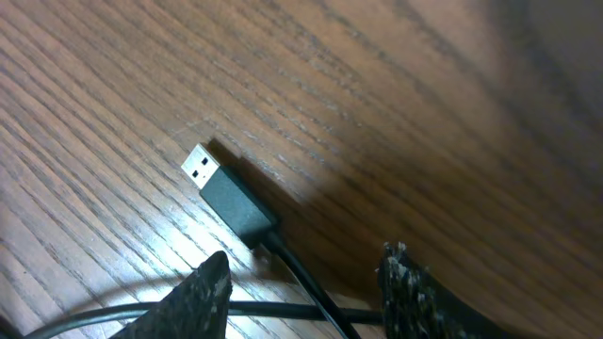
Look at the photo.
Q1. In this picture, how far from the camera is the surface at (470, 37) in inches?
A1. 3.9 inches

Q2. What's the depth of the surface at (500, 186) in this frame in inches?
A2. 3.9 inches

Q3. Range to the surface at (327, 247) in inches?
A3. 4.3 inches

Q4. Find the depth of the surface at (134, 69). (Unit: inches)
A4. 4.6 inches

